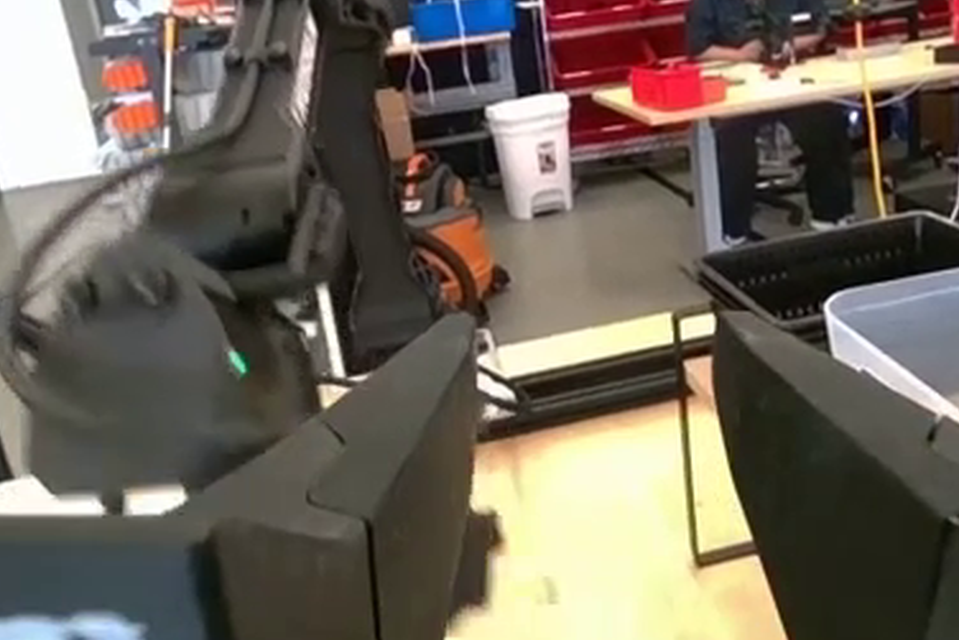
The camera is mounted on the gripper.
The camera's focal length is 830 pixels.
Question: Am I right that the white trash bin @ column 529, row 146 is wider than 0.58 m?
Answer: No.

Question: Which would the camera see as farther away: the white trash bin @ column 529, row 146 or the long wooden workbench @ column 893, row 65?
Answer: white trash bin

Question: How long is the white trash bin @ column 529, row 146 in actual size? (in m) No need to be exact.
Answer: 0.6

